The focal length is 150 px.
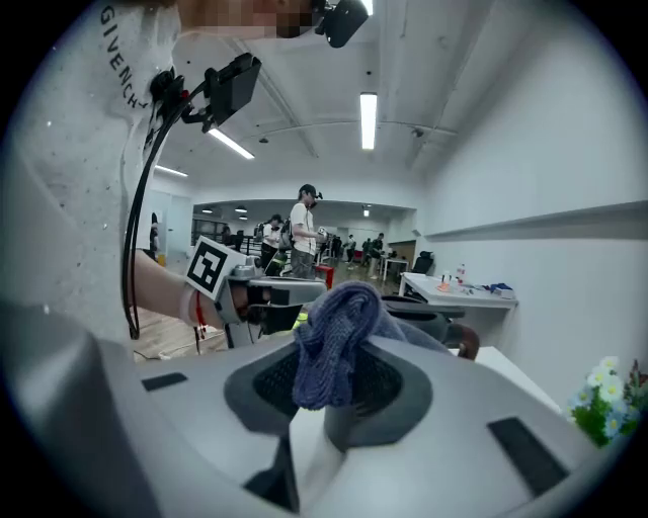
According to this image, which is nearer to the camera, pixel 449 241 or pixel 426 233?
pixel 449 241

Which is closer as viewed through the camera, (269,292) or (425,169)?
(269,292)

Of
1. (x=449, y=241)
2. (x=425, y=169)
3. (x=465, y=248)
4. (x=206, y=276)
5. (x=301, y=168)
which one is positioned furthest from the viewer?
(x=301, y=168)

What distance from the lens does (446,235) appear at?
248.8 cm

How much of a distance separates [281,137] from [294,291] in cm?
449.5

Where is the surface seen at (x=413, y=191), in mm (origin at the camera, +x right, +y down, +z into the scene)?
(2160, -1664, 3431)

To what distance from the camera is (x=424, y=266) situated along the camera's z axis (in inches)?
116.50

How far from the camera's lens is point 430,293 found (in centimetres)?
103.8

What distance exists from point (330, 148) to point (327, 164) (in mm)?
457

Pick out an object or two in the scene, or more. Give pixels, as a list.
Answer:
- bunched blue cloth [335,333]

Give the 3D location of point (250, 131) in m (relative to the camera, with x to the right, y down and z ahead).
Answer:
(-2.009, -3.237, 2.999)

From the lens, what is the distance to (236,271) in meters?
0.184

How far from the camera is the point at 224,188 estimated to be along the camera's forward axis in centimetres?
454.9

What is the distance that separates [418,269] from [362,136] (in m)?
2.868

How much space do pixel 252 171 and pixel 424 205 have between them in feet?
17.034

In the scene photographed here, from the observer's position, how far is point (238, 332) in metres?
0.193

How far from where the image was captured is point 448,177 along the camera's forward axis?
219.2 centimetres

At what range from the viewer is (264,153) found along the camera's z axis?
13.091 feet
